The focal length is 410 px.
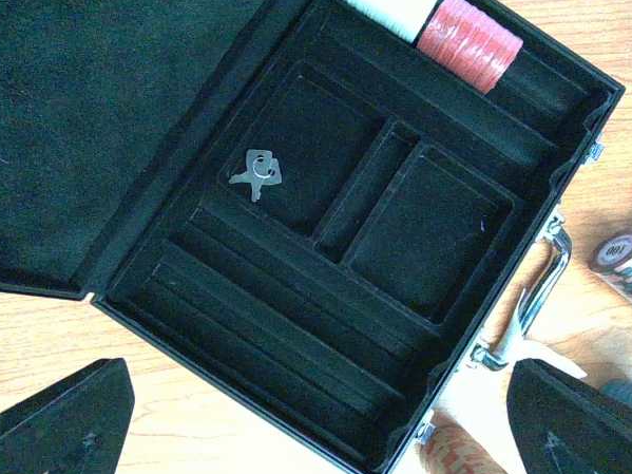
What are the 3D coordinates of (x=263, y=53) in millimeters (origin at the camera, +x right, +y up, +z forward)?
(-32, 111, 249)

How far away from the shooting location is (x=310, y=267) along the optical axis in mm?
259

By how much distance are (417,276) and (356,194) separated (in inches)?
2.64

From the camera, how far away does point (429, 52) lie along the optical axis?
0.263m

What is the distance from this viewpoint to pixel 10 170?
17.1 centimetres

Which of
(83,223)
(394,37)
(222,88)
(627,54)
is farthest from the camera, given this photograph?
(627,54)

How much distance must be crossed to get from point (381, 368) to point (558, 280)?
0.466 feet

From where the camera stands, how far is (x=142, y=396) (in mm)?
271

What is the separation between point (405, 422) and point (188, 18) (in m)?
0.253

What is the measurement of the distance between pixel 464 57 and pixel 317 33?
0.312ft

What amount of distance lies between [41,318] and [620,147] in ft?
1.378

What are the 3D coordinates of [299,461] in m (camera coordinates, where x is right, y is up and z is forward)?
(-0.011, -0.149, 0.272)

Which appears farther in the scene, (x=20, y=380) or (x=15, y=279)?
(x=20, y=380)

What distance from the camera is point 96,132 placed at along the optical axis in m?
0.197

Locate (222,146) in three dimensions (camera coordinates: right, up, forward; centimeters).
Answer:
(-5.7, 5.5, 25.1)

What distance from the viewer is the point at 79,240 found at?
220 millimetres

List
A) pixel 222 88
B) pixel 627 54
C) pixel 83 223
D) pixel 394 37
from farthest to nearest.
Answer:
pixel 627 54 > pixel 394 37 > pixel 222 88 > pixel 83 223

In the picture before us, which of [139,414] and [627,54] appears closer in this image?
[139,414]

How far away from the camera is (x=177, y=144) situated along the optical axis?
238mm

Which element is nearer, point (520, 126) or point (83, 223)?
point (83, 223)

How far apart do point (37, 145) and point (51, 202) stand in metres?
0.031

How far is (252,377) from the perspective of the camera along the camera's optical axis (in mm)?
252

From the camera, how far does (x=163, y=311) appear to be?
25.3cm
